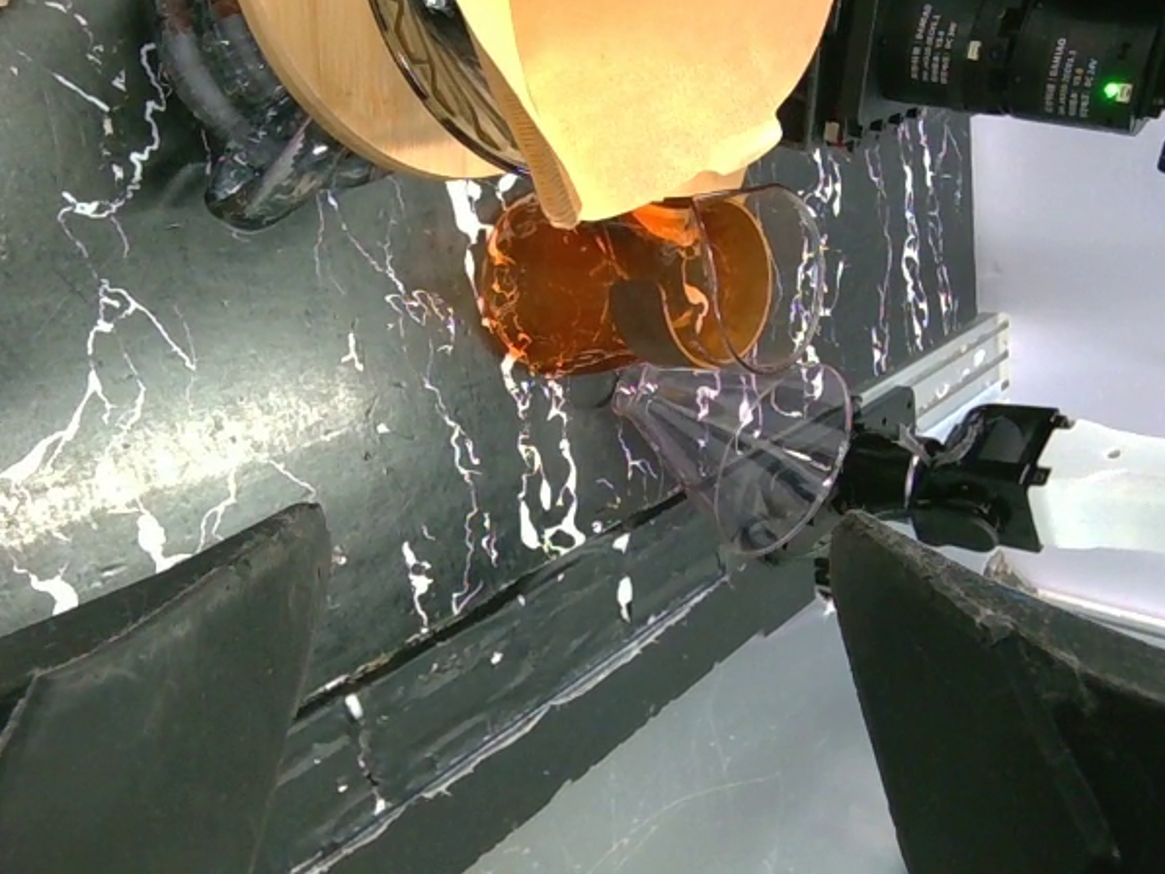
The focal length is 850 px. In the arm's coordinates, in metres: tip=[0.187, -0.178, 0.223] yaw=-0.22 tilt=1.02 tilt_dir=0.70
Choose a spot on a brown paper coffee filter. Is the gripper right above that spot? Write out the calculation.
Brown paper coffee filter: at (648, 36)
Spot straight below the gripper: (167, 407)
Gap right in the picture ≈ 0.057 m
Gap up in the picture ≈ 0.100 m
Picture right, in the arm's axes = (cos(yaw), sin(yaw)) = (cos(-0.22), sin(-0.22)) = (0.976, -0.218)
Picture up, in the arm's axes = (-sin(yaw), cos(yaw)) = (0.218, 0.976)
Move = gap right × picture right + gap up × picture up = 0.057 × (0.976, -0.218) + 0.100 × (0.218, 0.976) = (0.077, 0.085) m
New position = tip + move = (0.187, -0.178) + (0.077, 0.085) = (0.264, -0.093) m
Length of the move = √(0.077² + 0.085²) = 0.115 m
Lined up (within 0.02 m)? 0.115 ≥ 0.02, so no
